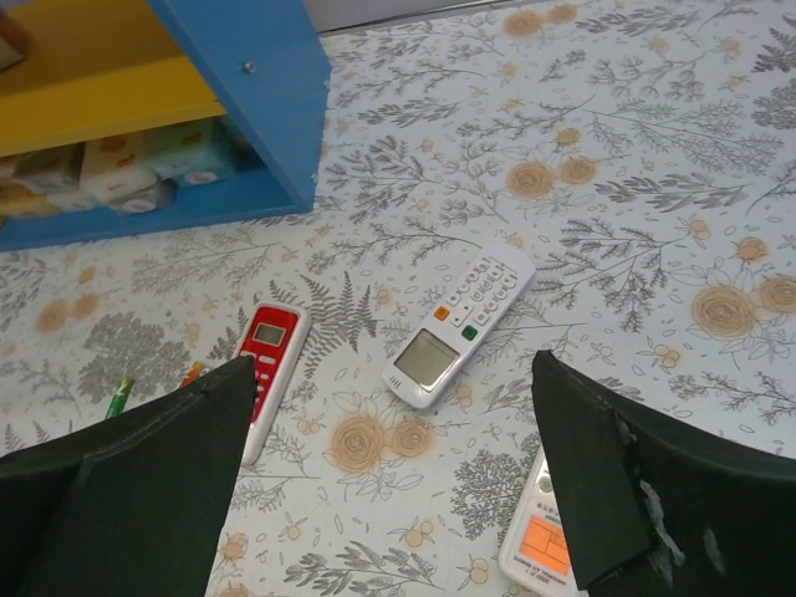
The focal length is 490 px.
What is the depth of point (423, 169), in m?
0.46
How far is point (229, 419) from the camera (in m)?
0.12
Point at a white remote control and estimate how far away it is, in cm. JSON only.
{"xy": [465, 316], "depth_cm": 36.4}
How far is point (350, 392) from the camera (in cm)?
38.6
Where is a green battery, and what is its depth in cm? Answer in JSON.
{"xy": [120, 397], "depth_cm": 42.9}
